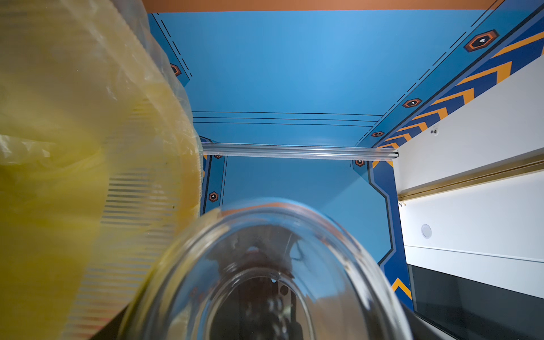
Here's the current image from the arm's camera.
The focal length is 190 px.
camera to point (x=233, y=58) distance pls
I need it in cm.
44.4 cm
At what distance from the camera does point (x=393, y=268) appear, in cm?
75.6 cm
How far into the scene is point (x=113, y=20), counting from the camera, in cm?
9.7 cm
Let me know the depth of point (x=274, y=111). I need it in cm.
63.2 cm
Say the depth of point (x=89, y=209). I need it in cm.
19.8 cm
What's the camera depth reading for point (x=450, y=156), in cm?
174.8 cm
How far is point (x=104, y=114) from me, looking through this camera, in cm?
14.2 cm
